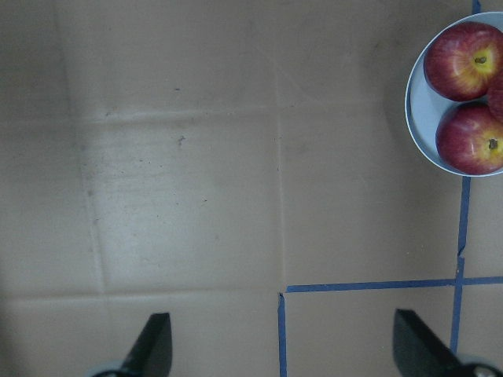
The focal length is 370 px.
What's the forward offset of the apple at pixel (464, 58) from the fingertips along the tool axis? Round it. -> About 0.21 meters
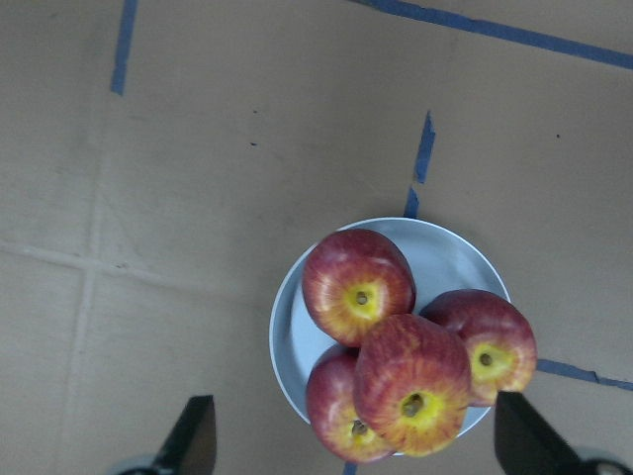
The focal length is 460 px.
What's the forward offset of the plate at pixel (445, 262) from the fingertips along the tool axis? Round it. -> About 0.18 meters
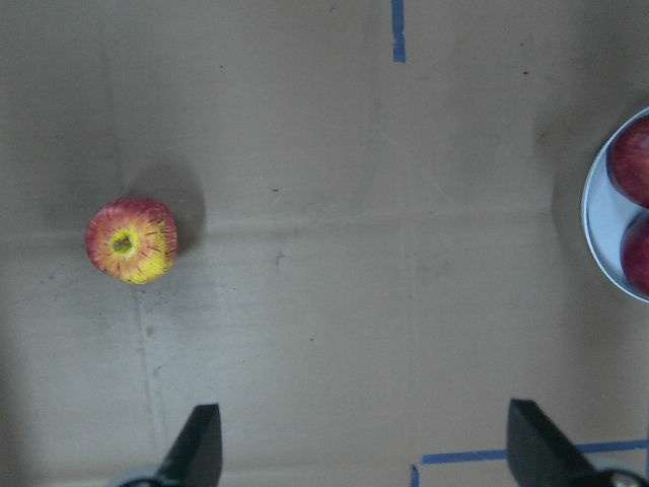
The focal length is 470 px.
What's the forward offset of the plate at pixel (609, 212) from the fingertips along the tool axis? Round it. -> About 0.26 meters
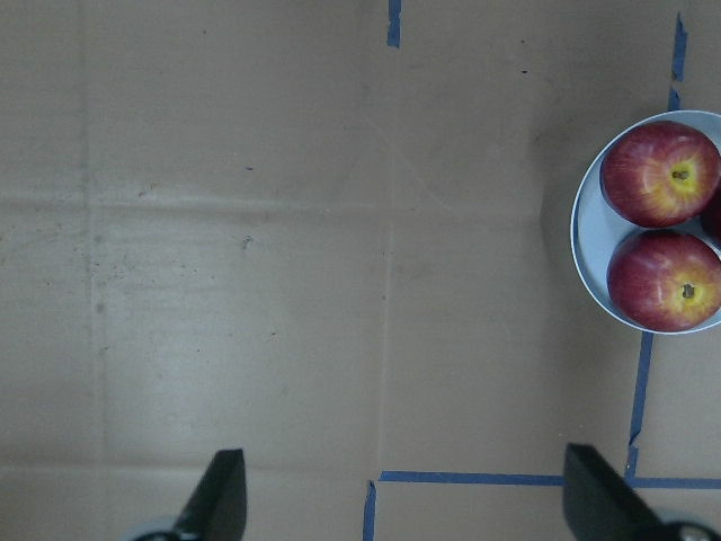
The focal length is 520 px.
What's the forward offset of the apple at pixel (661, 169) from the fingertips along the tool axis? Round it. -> About 0.22 meters
